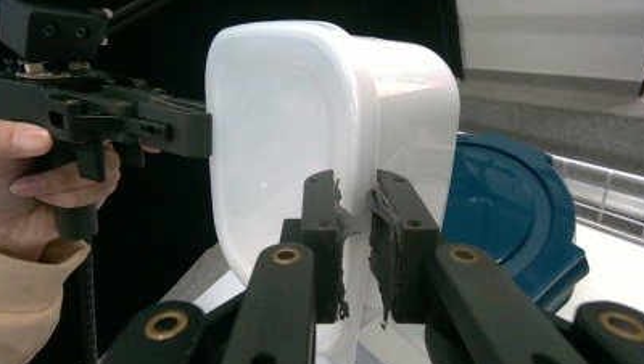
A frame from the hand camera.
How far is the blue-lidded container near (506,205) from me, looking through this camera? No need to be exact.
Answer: 21 centimeters
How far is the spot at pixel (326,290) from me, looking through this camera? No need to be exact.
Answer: 7 centimeters
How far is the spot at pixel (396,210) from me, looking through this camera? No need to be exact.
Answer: 8 centimeters
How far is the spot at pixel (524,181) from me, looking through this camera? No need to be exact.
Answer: 22 centimeters
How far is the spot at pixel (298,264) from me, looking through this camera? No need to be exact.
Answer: 7 centimeters
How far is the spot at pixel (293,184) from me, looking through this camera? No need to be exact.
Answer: 15 centimeters
